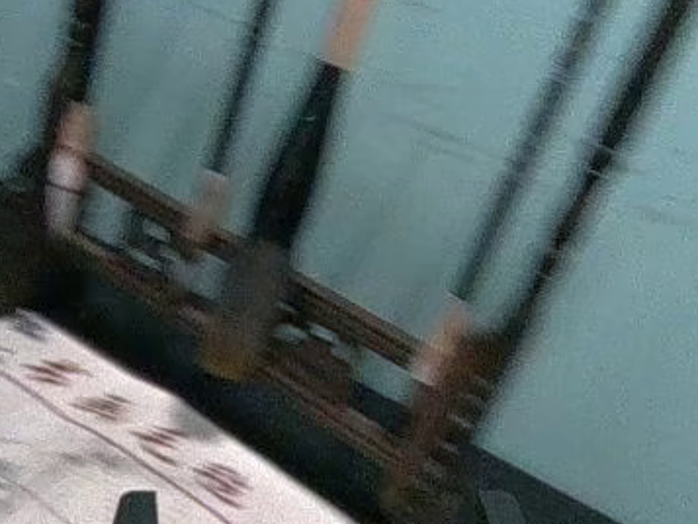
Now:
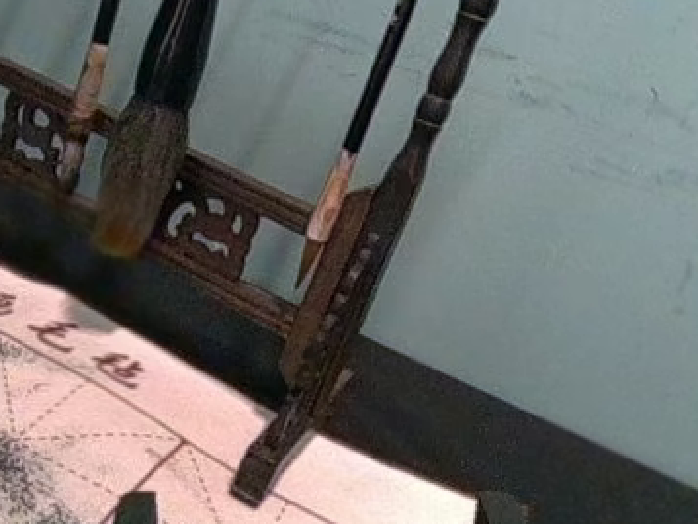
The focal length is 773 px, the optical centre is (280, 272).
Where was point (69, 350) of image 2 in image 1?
[174, 462]
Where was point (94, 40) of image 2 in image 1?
[208, 165]
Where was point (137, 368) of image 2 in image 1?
[240, 484]
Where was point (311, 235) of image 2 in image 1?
[418, 376]
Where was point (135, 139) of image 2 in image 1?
[247, 272]
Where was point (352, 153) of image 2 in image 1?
[463, 300]
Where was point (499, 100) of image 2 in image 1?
[624, 216]
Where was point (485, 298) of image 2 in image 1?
[603, 417]
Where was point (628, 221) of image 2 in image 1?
out of view
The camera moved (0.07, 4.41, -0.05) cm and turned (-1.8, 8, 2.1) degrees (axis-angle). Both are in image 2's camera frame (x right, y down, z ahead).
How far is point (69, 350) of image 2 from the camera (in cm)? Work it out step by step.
Same point in image 1: (174, 462)
Lens distortion: small
Corrected for the turn = (174, 462) rotated by (1.8, -8, -2.1) degrees = (69, 447)
Shift in y = 447 − 350 = 97 px
Pixels from centre = 447 − 272 = 175 px
Depth = (focal length × move down − pixels from centre × move ahead) ÷ shift = (773 × 4.41 − 175 × (-0.05)) ÷ 97 = (3408.93 − (-8.75)) ÷ 97 = 3417.68 ÷ 97 = 35.2 cm
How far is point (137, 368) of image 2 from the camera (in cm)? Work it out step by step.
Same point in image 1: (240, 484)
Lens distortion: small
Corrected for the turn = (240, 484) rotated by (1.8, -8, -2.1) degrees = (139, 465)
Shift in y = 465 − 368 = 97 px
Pixels from centre = 465 − 272 = 193 px
Depth = (focal length × move down − pixels from centre × move ahead) ÷ shift = (773 × 4.41 − 193 × (-0.05)) ÷ 97 = (3408.93 − (-9.65)) ÷ 97 = 3418.58 ÷ 97 = 35.2 cm
